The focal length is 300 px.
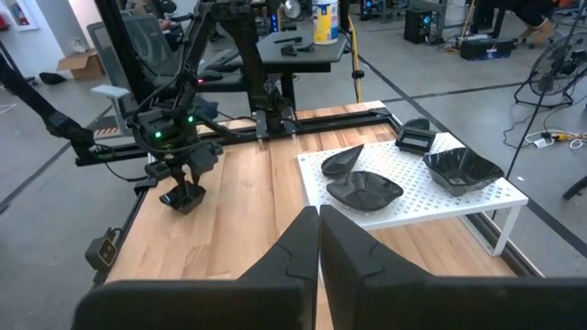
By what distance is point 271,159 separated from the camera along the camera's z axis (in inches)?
33.22

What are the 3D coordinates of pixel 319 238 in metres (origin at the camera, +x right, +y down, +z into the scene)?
(0.008, 0.020, 0.082)

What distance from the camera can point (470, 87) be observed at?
10.355 ft

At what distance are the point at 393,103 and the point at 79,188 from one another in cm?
288.1

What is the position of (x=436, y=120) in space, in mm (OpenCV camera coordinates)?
(1288, -407, 2628)

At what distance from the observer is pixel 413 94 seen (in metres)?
3.122

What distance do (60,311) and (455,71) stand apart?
417.5 cm

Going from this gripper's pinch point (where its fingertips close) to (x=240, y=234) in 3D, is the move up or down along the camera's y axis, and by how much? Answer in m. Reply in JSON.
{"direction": "down", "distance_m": 0.122}

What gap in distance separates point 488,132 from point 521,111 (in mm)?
549

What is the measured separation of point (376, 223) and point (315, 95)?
9.734 ft

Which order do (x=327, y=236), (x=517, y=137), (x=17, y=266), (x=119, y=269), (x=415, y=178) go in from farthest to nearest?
(x=517, y=137) > (x=17, y=266) > (x=119, y=269) > (x=415, y=178) > (x=327, y=236)

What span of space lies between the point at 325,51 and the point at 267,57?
0.777ft

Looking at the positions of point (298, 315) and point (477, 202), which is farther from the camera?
point (477, 202)

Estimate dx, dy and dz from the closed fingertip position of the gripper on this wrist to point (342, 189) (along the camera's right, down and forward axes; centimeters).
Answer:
(6.8, 1.6, 34.5)

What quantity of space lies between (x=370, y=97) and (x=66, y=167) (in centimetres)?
295.1

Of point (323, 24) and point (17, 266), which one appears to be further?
point (17, 266)

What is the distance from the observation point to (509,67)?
3518 millimetres

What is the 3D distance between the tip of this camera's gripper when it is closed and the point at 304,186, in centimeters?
40.5

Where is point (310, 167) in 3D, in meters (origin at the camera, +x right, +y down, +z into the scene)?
(0.037, 0.002, 0.557)

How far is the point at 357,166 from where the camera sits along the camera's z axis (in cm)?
54.8

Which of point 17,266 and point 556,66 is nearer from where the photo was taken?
point 17,266

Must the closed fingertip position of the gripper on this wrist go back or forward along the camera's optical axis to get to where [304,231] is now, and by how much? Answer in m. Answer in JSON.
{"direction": "back", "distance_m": 0.029}

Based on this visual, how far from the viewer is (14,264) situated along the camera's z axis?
1.698 meters

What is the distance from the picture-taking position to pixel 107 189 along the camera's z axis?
223.5cm

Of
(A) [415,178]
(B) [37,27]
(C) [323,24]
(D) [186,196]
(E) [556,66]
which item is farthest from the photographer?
(B) [37,27]

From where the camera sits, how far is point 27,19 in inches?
169.01

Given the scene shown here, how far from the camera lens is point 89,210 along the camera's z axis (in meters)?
2.047
